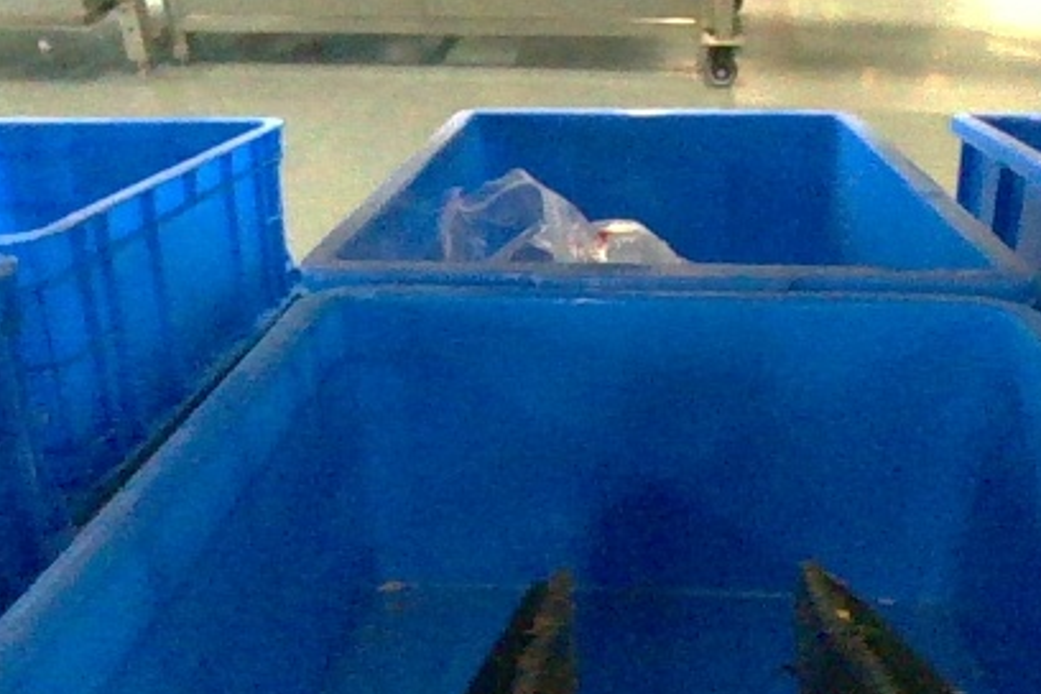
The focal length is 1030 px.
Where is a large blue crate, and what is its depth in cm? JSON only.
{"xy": [830, 236], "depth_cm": 86.3}
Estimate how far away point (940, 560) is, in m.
0.48
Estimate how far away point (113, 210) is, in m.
0.63
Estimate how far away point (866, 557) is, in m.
0.49
